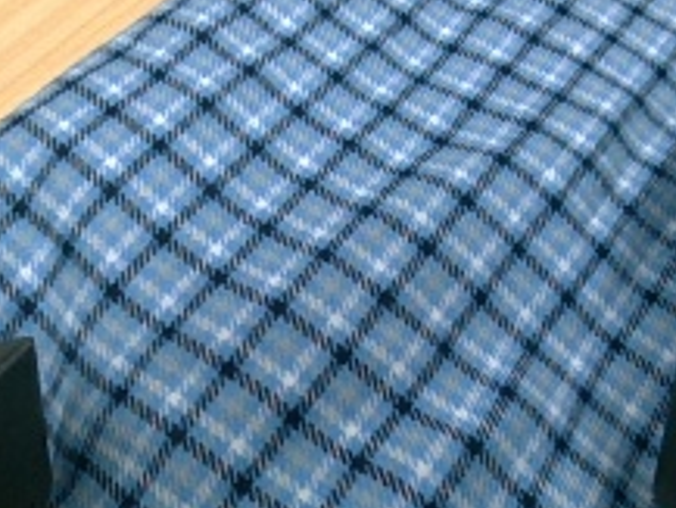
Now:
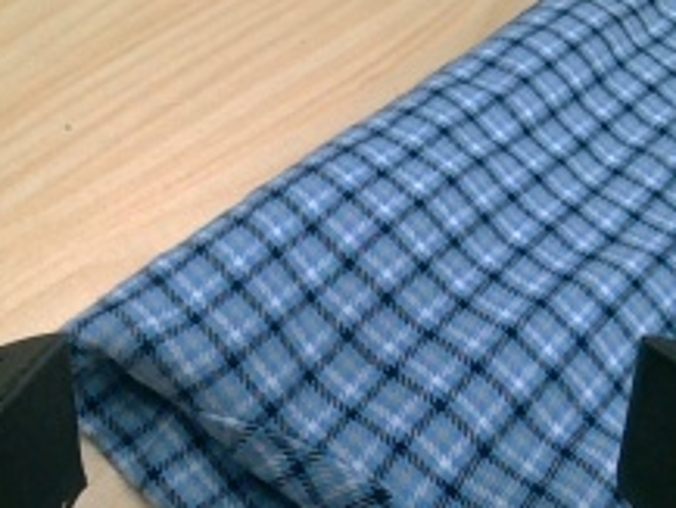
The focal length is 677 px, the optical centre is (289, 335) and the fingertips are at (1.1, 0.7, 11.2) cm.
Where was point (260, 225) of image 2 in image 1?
out of view
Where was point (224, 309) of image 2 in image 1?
out of view
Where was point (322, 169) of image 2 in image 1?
[31, 118]
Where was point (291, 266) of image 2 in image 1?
out of view
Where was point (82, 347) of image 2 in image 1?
out of view
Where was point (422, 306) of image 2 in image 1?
[161, 294]
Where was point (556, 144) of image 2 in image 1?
[367, 24]
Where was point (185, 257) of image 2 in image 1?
out of view
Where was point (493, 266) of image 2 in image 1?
[268, 213]
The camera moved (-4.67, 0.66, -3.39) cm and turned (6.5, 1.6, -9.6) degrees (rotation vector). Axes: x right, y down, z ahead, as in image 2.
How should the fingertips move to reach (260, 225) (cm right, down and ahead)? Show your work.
Match in image 1: out of view, so can't triangulate
Depth by eye ~ 13.5 cm
Right of the camera = (x - centre x) * depth / focal length = (260 - 289) * 13.5 / 677 = -0.6 cm
Down from the camera = (y - centre y) * depth / focal length = (225 - 335) * 13.5 / 677 = -2.2 cm
From the fingertips = (right, down, depth) - fingertips = (-0.6, -2.2, 13.5) - (1.1, 0.7, 11.2) = (-1.7, -2.9, 2.3) cm
Would the fingertips close on that exact spot? no
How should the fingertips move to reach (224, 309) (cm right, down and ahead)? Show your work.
Match in image 1: out of view, so can't triangulate
Depth by eye ~ 12.6 cm
Right of the camera = (x - centre x) * depth / focal length = (224 - 289) * 12.6 / 677 = -1.2 cm
Down from the camera = (y - centre y) * depth / focal length = (309 - 335) * 12.6 / 677 = -0.5 cm
From the fingertips = (right, down, depth) - fingertips = (-1.2, -0.5, 12.6) - (1.1, 0.7, 11.2) = (-2.3, -1.2, 1.4) cm
Would the fingertips close on that exact spot? no
